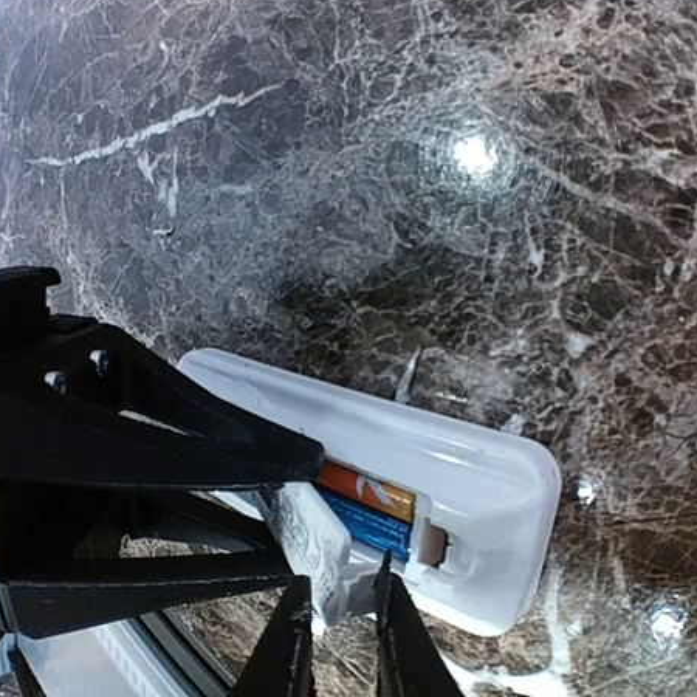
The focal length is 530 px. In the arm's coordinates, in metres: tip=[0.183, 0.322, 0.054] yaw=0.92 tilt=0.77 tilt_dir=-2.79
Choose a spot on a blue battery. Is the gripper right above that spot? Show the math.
Blue battery: pixel (384, 533)
Going straight down, the gripper lands at: (419, 545)
Error right in the image ≈ -0.008 m
Error up in the image ≈ 0.002 m
Image right, in the arm's axes = (cos(yaw), sin(yaw)) = (cos(0.92), sin(0.92)) = (0.606, 0.796)
Image up, in the arm's axes = (-sin(yaw), cos(yaw)) = (-0.796, 0.606)
Move = error right × image right + error up × image up = -0.008 × (0.606, 0.796) + 0.002 × (-0.796, 0.606) = (-0.006, -0.005) m
Goal = tip + move = (0.183, 0.322) + (-0.006, -0.005) = (0.177, 0.317) m
Length of the move = √((-0.006)² + (-0.005)²) = 0.008 m
Lined up (within 0.02 m)? 0.008 < 0.02, so yes
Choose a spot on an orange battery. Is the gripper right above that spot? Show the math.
Orange battery: pixel (364, 488)
Going straight down, the gripper lands at: (419, 545)
Error right in the image ≈ -0.014 m
Error up in the image ≈ 0.012 m
Image right, in the arm's axes = (cos(yaw), sin(yaw)) = (cos(0.92), sin(0.92)) = (0.606, 0.796)
Image up, in the arm's axes = (-sin(yaw), cos(yaw)) = (-0.796, 0.606)
Move = error right × image right + error up × image up = -0.014 × (0.606, 0.796) + 0.012 × (-0.796, 0.606) = (-0.018, -0.004) m
Goal = tip + move = (0.183, 0.322) + (-0.018, -0.004) = (0.165, 0.318) m
Length of the move = √((-0.018)² + (-0.004)²) = 0.018 m
Lined up (within 0.02 m)? 0.018 < 0.02, so yes
